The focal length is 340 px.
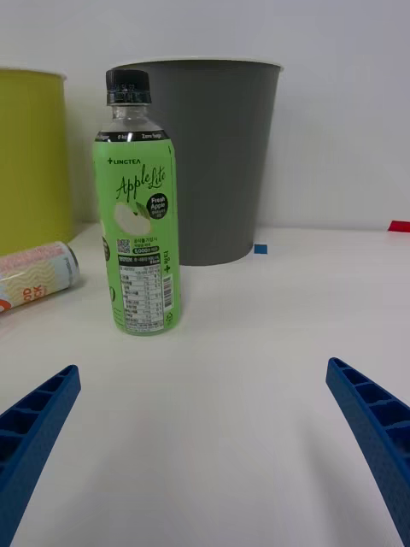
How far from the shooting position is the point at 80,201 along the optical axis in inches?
23.60

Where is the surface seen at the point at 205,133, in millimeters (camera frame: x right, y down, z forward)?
(2, -149, 354)

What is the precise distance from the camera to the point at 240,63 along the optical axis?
0.325 m

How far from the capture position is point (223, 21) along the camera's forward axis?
458 millimetres

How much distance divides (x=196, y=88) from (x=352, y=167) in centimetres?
31.4

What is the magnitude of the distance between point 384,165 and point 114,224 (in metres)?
0.462

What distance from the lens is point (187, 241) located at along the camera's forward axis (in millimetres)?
419

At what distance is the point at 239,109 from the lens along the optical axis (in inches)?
13.79

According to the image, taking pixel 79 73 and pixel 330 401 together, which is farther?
pixel 79 73

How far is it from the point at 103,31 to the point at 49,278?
0.378 m

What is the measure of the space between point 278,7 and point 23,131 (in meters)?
0.370

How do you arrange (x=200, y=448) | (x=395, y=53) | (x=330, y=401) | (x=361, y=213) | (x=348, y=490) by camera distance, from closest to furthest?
(x=348, y=490)
(x=200, y=448)
(x=330, y=401)
(x=395, y=53)
(x=361, y=213)

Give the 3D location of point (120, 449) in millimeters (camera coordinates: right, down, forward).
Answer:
(-50, 104, 197)

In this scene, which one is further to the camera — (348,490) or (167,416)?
(167,416)

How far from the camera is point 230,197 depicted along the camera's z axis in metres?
0.399

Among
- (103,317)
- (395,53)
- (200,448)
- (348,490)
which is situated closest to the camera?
(348,490)

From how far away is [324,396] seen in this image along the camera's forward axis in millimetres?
235

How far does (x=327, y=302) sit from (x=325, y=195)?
0.267 metres

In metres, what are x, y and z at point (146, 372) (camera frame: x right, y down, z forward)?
(-0.044, 0.075, 0.257)

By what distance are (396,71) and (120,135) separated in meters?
0.445

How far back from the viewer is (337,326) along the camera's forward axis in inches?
12.22

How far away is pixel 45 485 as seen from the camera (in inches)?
7.00

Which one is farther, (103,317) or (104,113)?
(104,113)
